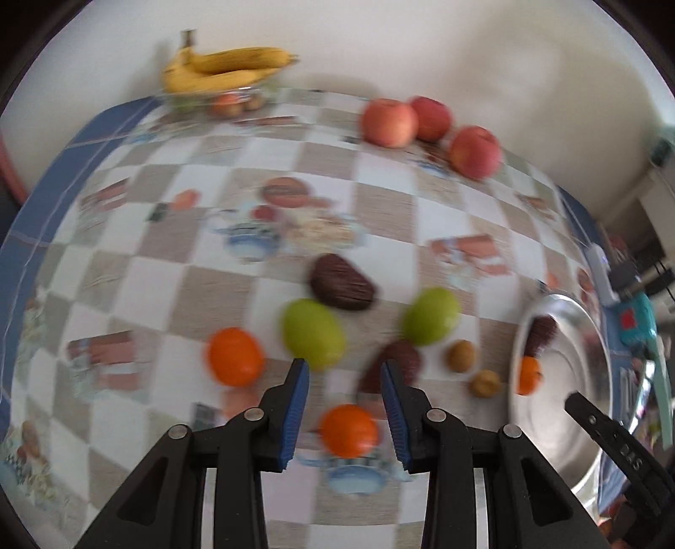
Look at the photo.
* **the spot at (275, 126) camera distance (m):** 0.278
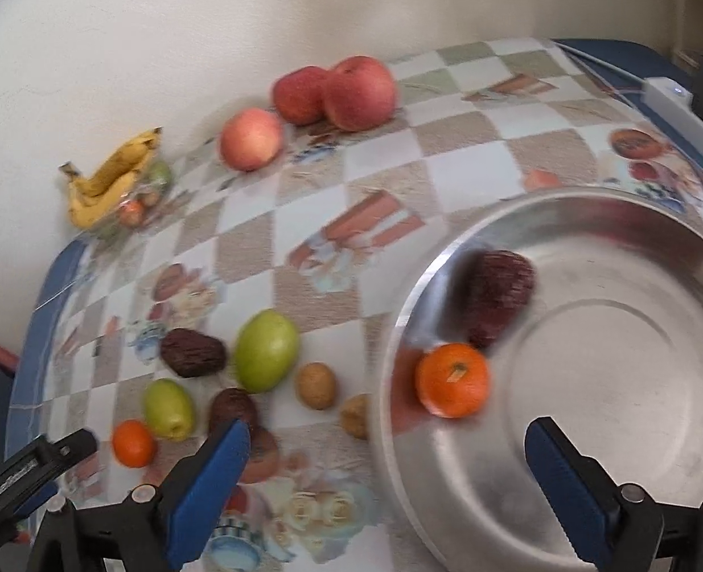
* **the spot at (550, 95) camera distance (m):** 0.269
